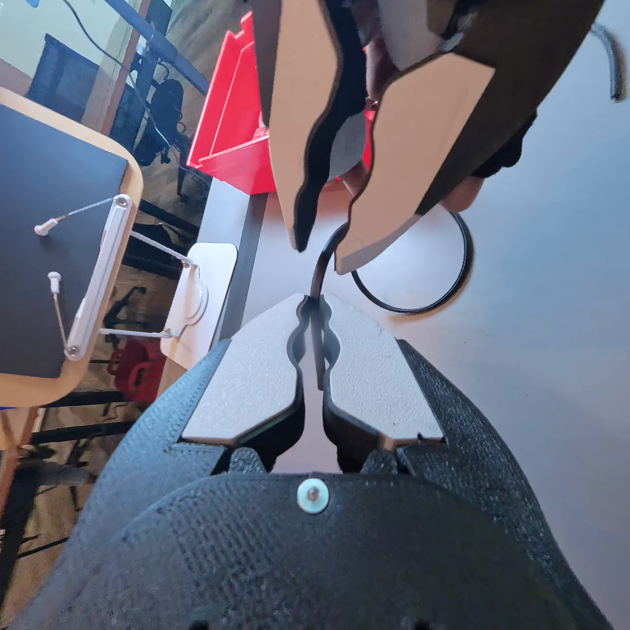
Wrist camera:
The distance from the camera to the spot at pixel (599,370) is 0.17 meters.
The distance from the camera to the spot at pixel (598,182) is 0.19 meters.
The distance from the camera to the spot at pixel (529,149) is 0.22 meters.
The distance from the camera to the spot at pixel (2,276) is 0.29 meters.
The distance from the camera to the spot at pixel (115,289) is 2.89 meters.
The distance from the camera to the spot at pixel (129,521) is 0.05 meters.
